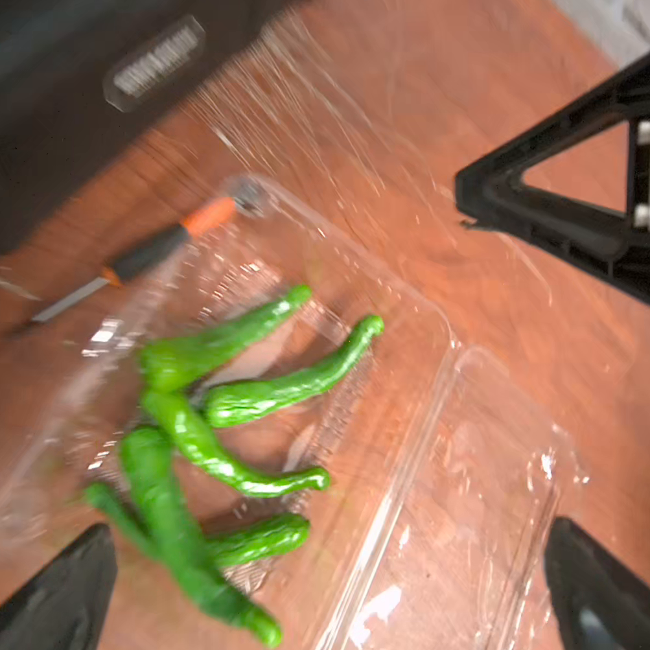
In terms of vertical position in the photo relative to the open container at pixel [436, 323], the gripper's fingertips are further down.
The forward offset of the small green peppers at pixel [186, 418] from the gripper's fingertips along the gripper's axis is 96 mm.
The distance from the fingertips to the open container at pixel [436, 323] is 196 mm.
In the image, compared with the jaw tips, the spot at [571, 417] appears higher.
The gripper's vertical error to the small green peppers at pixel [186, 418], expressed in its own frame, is 61 mm down.
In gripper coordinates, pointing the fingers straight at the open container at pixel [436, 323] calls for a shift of 64 mm right and 61 mm down.
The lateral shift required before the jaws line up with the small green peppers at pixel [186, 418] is 73 mm left.
